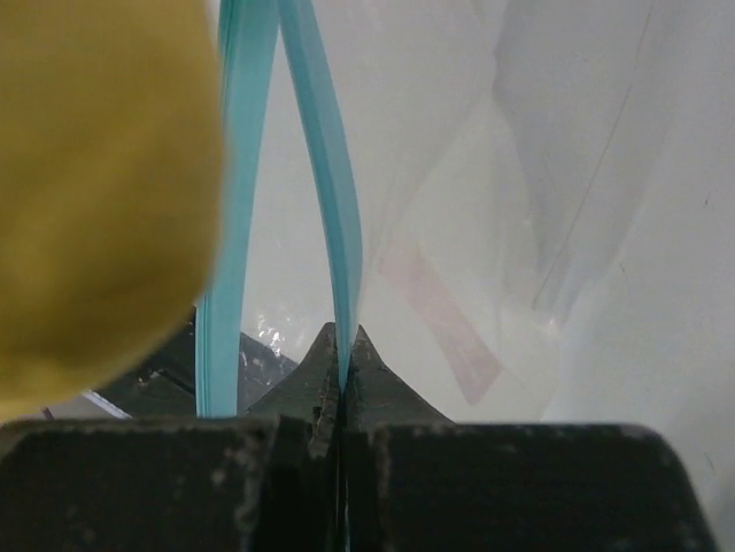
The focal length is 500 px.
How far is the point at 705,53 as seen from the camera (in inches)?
12.21

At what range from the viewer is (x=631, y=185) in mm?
329

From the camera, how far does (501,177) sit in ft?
1.156

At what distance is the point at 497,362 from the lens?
36.7 centimetres

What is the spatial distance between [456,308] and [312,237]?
126 mm

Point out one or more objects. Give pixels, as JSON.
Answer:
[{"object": "thin light blue zipper strip", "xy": [326, 174]}]

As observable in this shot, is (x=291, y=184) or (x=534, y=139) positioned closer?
(x=534, y=139)

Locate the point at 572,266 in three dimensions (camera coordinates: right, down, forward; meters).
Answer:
(0.140, -0.007, 0.345)

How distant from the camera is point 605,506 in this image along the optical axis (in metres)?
0.032

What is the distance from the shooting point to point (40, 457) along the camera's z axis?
3.2 cm

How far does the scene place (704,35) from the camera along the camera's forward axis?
0.310 m

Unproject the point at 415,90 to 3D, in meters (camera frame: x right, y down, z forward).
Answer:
(0.034, -0.135, 0.363)

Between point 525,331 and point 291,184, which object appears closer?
point 525,331

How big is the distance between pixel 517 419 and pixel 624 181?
0.181 m

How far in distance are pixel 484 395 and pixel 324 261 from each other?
0.160 meters

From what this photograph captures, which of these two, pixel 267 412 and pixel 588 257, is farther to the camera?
pixel 588 257

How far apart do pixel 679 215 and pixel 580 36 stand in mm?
133

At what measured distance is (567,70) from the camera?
33.3cm
